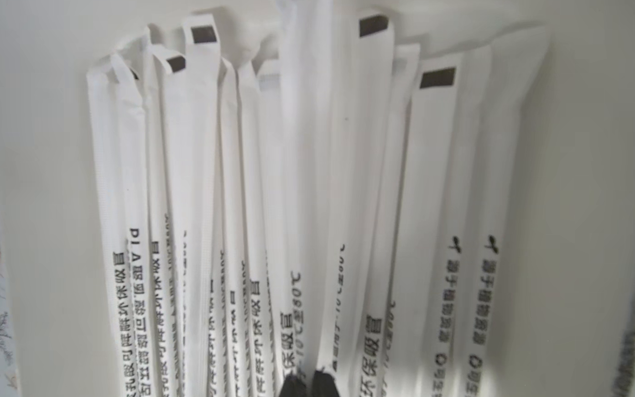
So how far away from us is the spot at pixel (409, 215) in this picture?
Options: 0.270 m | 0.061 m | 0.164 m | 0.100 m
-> 0.100 m
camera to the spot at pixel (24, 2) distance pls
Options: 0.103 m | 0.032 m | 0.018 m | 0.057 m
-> 0.103 m
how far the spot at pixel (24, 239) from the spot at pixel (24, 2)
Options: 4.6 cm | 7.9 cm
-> 7.9 cm
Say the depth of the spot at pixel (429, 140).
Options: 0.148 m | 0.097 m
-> 0.097 m
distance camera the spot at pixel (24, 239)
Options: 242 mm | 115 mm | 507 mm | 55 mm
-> 115 mm
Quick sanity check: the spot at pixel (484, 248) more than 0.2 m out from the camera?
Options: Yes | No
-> No
